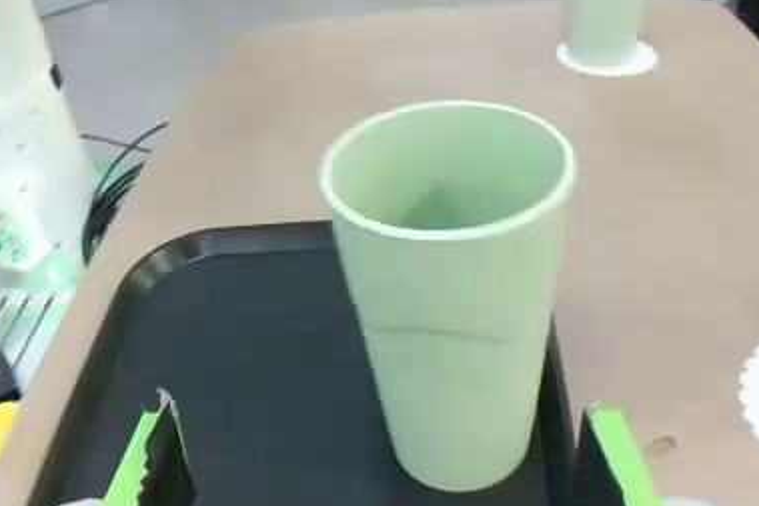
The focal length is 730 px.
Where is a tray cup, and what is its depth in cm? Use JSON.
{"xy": [449, 293], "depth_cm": 22.8}
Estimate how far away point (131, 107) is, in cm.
264.1
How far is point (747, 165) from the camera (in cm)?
49.4
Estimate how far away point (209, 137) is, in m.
0.610
